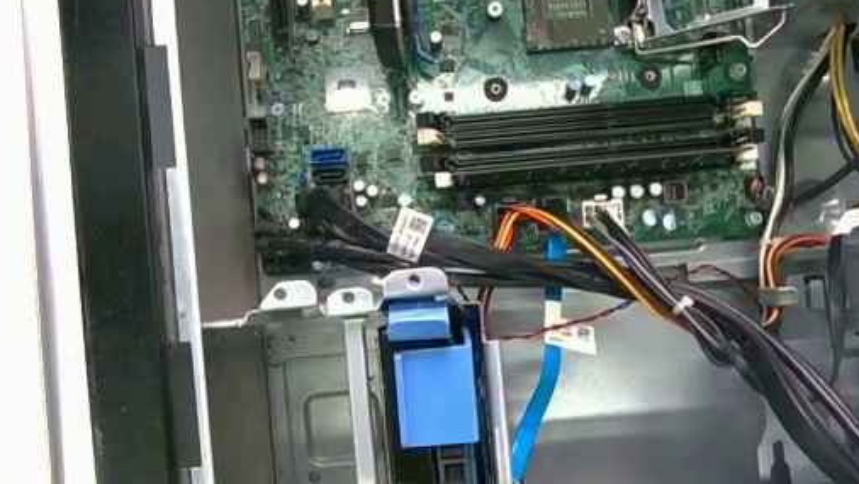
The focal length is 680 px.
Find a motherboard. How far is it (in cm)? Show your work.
Position in the image: (462, 58)
Edge pixels: (245, 57), (749, 57)
Size in pixels = 749 - 245 = 504 px
Actual size: about 24.4 cm
Depth = focal length * actual size / size in pixels = 680 * 24.4 / 504 = 32.9 cm
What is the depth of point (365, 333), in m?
0.189
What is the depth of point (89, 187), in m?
0.165
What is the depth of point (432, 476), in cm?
18.6
